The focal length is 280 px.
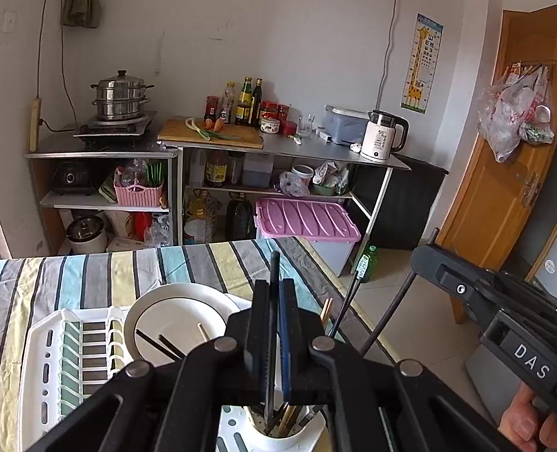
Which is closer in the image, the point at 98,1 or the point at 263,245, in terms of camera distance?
the point at 263,245

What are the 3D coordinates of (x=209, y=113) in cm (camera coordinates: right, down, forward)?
(-36.1, -58.9, 137.4)

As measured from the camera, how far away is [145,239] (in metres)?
1.400

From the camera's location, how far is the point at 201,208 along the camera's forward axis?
1469 mm

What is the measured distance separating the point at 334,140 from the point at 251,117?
45.5 cm

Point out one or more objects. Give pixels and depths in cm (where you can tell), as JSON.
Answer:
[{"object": "dark chopstick", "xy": [275, 261], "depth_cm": 13.9}, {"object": "white dish rack", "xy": [46, 358]}, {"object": "white plate", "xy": [184, 302], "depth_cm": 35.0}, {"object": "white cup", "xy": [276, 438], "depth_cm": 22.4}, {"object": "striped tablecloth", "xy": [46, 280], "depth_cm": 38.4}]

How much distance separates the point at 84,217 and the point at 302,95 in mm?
1367

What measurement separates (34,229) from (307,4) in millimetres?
1813

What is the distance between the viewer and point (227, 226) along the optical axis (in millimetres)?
1671

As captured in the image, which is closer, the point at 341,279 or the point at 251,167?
the point at 251,167

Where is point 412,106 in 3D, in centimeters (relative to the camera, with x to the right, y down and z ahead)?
(90.0, -79.1, 162.3)

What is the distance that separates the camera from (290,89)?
142.8 centimetres

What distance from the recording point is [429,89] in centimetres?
157.4

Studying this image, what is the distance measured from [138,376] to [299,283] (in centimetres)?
48.1

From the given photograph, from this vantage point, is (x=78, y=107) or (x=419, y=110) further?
(x=419, y=110)

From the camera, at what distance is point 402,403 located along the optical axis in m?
0.058

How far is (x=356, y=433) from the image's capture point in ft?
0.158

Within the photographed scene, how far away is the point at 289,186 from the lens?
157.1 centimetres
